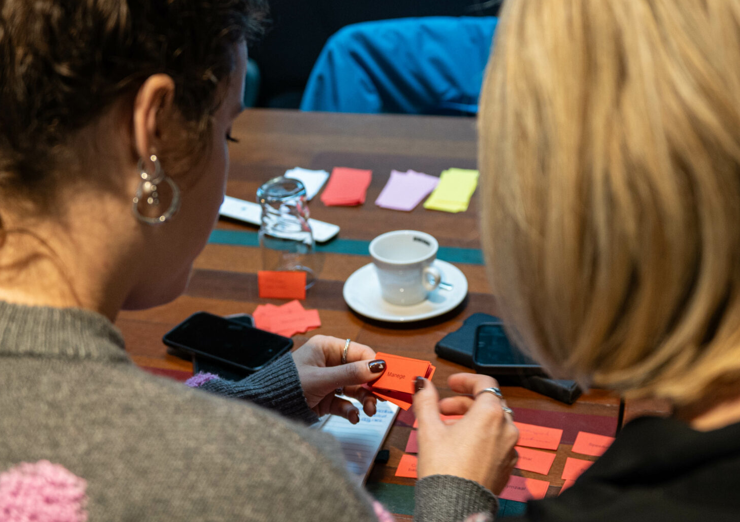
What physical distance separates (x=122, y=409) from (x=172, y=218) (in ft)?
0.83

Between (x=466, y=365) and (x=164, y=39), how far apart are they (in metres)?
0.73

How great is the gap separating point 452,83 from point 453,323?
155cm

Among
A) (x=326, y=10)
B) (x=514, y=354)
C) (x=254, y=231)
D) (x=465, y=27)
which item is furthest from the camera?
(x=326, y=10)

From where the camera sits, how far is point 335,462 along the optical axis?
687 millimetres

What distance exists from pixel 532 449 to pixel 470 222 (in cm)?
67

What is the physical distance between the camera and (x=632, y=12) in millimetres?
546

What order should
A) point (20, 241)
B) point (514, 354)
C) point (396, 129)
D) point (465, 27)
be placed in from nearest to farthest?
1. point (20, 241)
2. point (514, 354)
3. point (396, 129)
4. point (465, 27)

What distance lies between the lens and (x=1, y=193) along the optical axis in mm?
723

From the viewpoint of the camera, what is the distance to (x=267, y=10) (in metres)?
0.90

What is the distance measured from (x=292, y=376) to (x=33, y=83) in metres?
0.58

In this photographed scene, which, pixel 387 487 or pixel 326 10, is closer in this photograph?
pixel 387 487

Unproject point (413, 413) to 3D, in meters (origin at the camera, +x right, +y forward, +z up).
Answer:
(0.07, 1.17, -0.24)

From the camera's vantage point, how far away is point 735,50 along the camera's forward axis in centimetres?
52

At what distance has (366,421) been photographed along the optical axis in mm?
1145

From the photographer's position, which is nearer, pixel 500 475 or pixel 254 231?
pixel 500 475

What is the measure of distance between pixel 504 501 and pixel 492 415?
130mm

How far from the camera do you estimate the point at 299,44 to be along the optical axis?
397 centimetres

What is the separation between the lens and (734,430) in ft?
1.78

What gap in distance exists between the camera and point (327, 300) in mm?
1432

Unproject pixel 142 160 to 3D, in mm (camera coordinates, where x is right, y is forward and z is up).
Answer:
(-227, 755, 101)

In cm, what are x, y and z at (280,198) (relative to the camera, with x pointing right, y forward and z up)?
(-18, 151, 13)

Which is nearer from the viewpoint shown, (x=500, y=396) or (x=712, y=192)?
(x=712, y=192)
